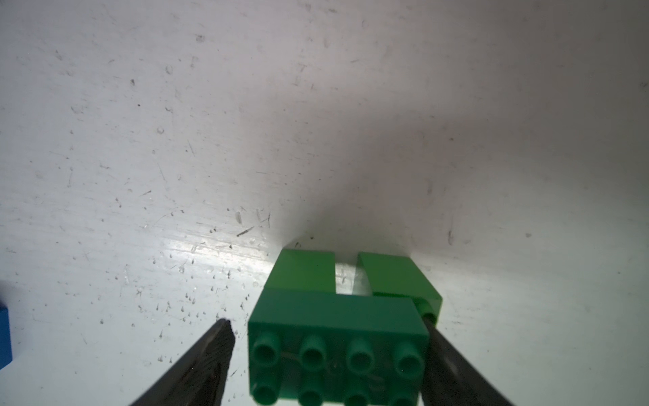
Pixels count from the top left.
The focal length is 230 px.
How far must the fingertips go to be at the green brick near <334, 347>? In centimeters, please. 2.2 cm, roughly.
